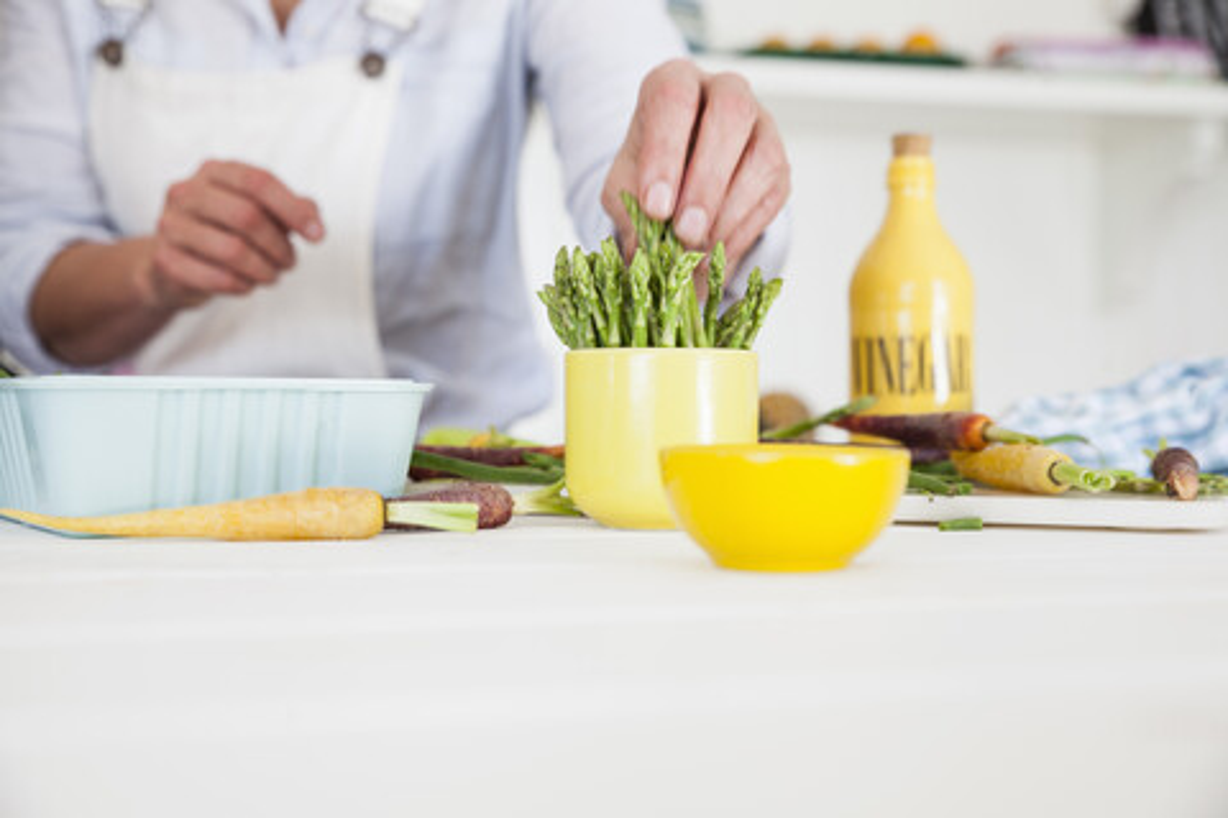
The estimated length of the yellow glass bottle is 202mm.
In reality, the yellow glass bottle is 90mm wide.
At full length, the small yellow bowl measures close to 112mm.
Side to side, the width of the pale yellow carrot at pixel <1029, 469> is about 28mm.
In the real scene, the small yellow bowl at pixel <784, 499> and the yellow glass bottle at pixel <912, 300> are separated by 503mm, point to point.
